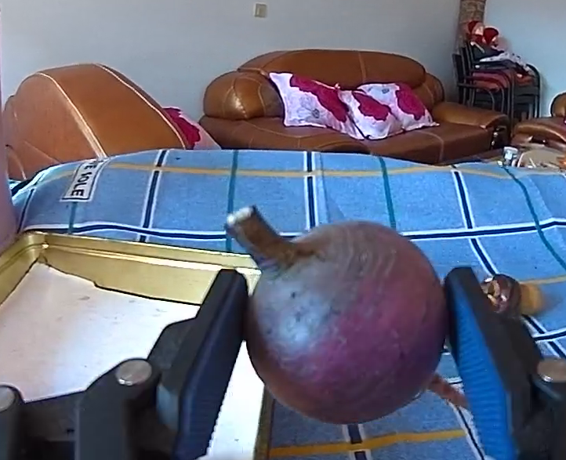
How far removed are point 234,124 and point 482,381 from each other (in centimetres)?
258.7

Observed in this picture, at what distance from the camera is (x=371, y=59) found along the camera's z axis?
3.24 metres

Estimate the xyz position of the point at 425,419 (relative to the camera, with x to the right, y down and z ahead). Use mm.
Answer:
(75, 108, 245)

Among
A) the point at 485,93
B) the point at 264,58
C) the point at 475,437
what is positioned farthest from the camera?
the point at 485,93

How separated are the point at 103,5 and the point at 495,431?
2663mm

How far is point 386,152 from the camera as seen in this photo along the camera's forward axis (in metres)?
2.53

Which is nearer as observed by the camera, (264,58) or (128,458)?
(128,458)

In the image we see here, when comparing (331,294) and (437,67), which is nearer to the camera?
(331,294)

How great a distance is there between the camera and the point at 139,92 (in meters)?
1.40

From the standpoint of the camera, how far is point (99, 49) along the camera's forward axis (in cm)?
230.6

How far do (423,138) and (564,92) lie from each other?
1837mm

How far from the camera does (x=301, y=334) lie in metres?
0.10

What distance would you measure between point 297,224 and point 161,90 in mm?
2412

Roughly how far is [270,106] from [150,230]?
2260 mm

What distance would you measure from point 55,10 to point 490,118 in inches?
119.16

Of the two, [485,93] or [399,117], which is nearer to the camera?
[399,117]

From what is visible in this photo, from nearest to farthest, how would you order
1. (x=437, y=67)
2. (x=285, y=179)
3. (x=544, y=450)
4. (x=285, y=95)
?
(x=544, y=450), (x=285, y=179), (x=285, y=95), (x=437, y=67)

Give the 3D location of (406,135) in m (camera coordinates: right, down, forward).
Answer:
(0.748, -0.571, 2.806)

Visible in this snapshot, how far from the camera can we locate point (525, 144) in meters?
3.10

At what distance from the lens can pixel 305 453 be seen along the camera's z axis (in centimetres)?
22.9

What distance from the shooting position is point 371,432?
240 mm

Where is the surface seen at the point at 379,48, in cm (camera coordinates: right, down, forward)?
(76.6, -145.6, 360.1)

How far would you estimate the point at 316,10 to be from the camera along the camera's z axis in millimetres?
3101
